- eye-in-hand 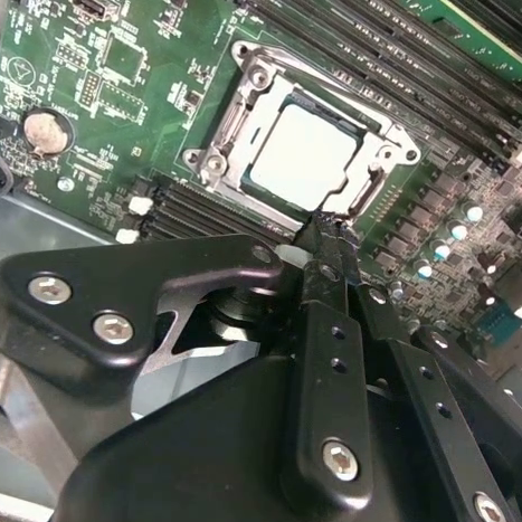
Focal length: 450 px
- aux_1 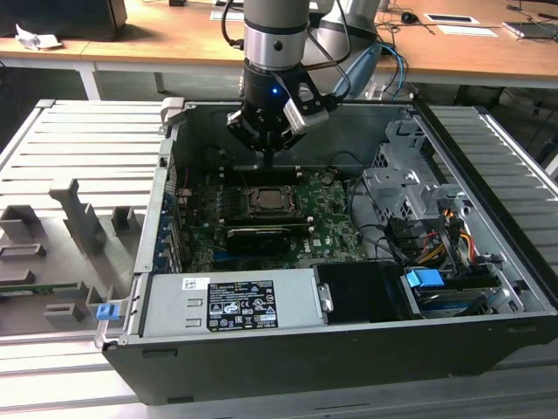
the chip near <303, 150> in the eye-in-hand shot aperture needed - 0.041m.
